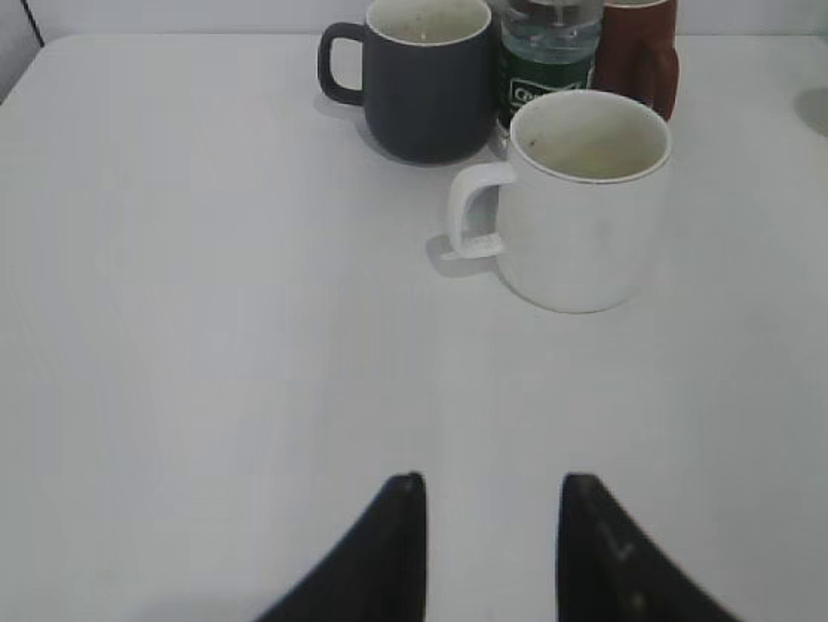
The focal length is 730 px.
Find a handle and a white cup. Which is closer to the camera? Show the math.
Handle: at (345, 30), depth ≈ 47.0 cm
White cup: at (569, 201), depth ≈ 34.8 cm
Compare the depths: 34.8 < 47.0
Closer: white cup
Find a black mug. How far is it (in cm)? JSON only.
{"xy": [426, 100], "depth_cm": 44.6}
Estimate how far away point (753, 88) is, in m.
0.559
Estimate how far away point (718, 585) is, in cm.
29.7
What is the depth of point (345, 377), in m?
0.364
